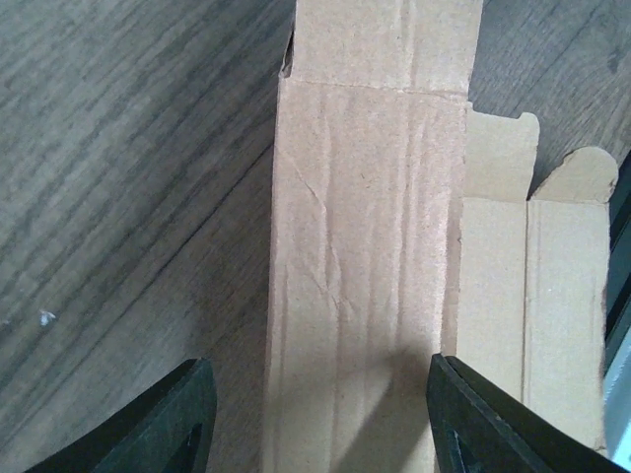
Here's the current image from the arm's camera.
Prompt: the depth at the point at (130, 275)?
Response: Around 0.165 m.

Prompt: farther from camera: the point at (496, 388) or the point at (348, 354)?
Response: The point at (348, 354).

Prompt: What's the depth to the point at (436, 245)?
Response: Around 0.102 m.

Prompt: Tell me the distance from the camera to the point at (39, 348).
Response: Around 0.154 m.

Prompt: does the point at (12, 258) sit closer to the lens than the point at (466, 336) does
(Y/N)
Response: Y.

